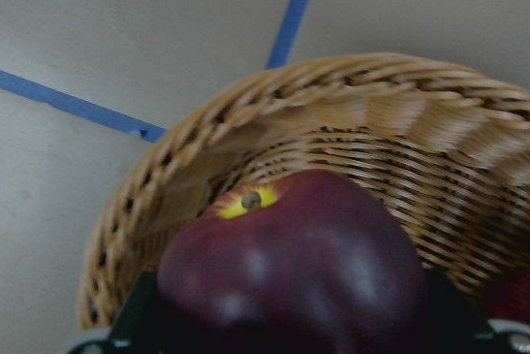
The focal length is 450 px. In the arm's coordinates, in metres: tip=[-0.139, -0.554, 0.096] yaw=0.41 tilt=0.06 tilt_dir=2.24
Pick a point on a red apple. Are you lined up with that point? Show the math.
Red apple: pixel (296, 264)
Where the gripper would land: (288, 284)
Gap right in the picture ≈ 0.001 m
Gap up in the picture ≈ 0.022 m
Picture right, in the arm's axes = (cos(yaw), sin(yaw)) = (cos(0.41), sin(0.41)) = (0.917, 0.399)
Picture up, in the arm's axes = (-sin(yaw), cos(yaw)) = (-0.399, 0.917)
Move = gap right × picture right + gap up × picture up = 0.001 × (0.917, 0.399) + 0.022 × (-0.399, 0.917) = (-0.008, 0.021) m
New position = tip + move = (-0.139, -0.554) + (-0.008, 0.021) = (-0.147, -0.533) m
Distance to move = √((-0.008)² + 0.021²) = 0.022 m
Lined up (within 0.02 m)? 0.022 ≥ 0.02, so no
